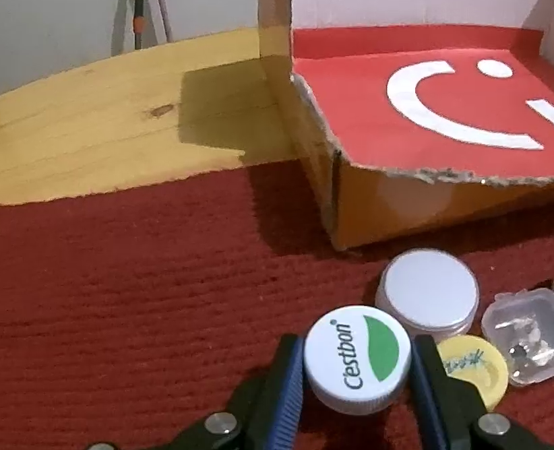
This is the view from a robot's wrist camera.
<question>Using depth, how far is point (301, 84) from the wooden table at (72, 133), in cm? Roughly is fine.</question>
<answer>About 20 cm apart.</answer>
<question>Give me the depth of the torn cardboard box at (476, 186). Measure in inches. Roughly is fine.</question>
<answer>Looks like 6 in.</answer>
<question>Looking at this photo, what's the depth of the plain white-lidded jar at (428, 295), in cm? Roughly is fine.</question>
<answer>It's 14 cm away.</answer>
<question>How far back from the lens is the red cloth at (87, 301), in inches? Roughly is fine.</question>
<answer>The red cloth at (87, 301) sits about 7 in away.</answer>
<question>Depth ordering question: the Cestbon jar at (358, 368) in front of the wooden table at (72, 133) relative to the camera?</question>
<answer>yes</answer>
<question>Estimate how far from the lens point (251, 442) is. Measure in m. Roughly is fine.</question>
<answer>It's 0.07 m away.</answer>
